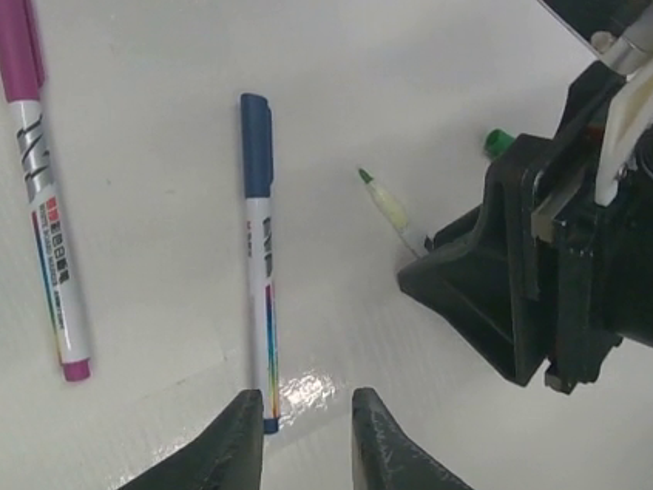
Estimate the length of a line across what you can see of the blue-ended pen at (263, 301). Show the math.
Real size ≈ 14.0 cm
Edge pixels: (255, 94), (269, 432)
Size in pixels = √((269 - 255)² + (432 - 94)²) = 338 px
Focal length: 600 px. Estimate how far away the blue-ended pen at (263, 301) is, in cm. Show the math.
Depth = focal length · real size / size in pixels = 600 · 14.0 / 338 = 24.9 cm
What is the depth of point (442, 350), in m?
0.31
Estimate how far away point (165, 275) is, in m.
0.24
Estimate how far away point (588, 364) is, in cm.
20.7
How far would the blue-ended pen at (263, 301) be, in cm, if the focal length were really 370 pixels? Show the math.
Depth = focal length · real size / size in pixels = 370 · 14.0 / 338 = 15.3 cm
